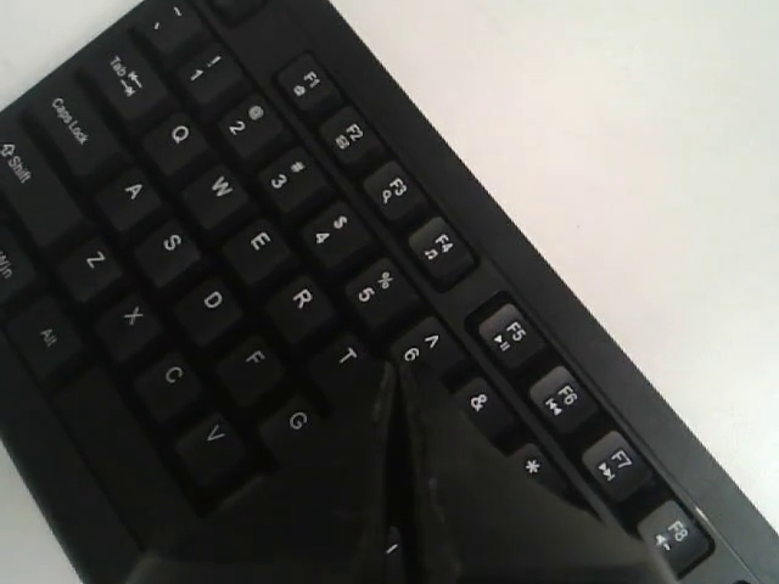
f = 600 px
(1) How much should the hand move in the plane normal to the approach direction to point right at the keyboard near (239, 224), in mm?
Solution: 41 to the left, 28 up
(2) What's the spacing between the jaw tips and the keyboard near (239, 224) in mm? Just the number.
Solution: 73
